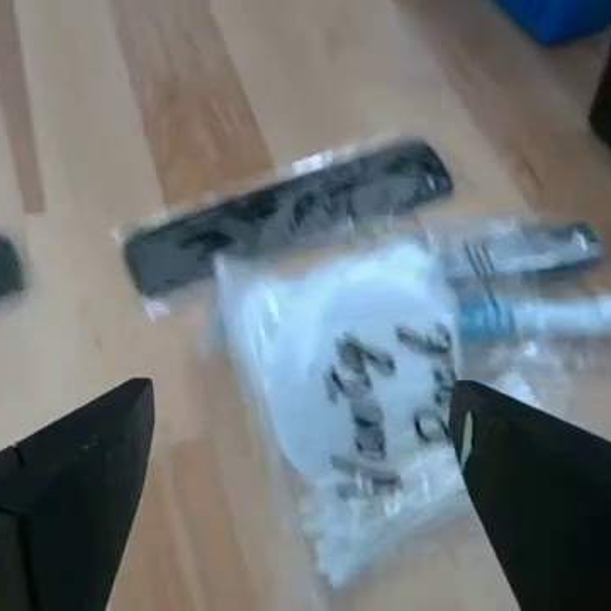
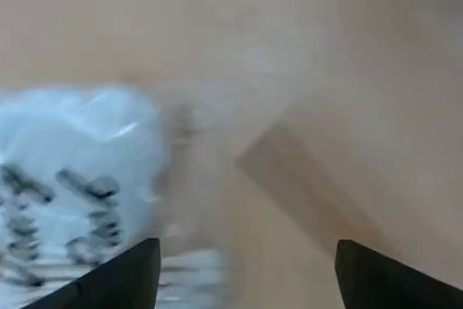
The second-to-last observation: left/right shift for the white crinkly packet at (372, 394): right: 2.1 cm
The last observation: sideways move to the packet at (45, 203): left: 6.4 cm
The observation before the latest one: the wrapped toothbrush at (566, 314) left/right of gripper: right
